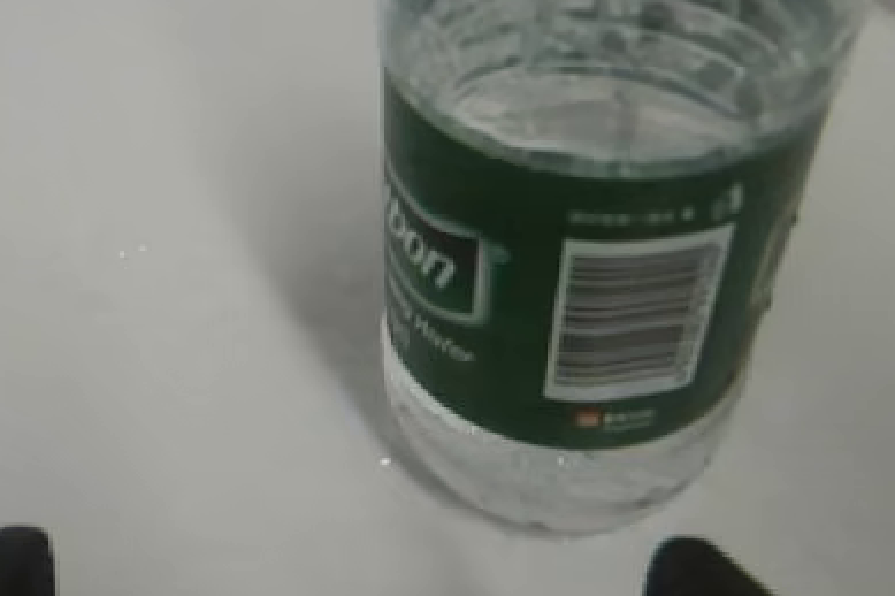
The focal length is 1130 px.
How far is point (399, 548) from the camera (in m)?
0.181
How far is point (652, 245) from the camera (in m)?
0.129
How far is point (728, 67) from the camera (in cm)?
11.8
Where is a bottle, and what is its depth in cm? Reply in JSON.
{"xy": [553, 185], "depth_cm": 12.6}
